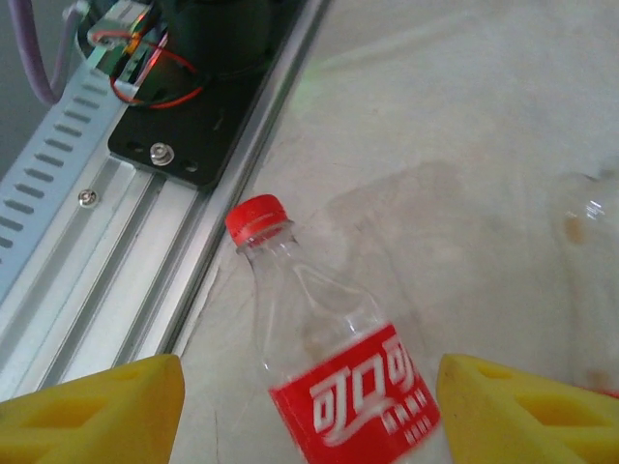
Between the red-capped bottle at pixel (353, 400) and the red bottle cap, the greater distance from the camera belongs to the red bottle cap.
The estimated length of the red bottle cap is 1 inch.
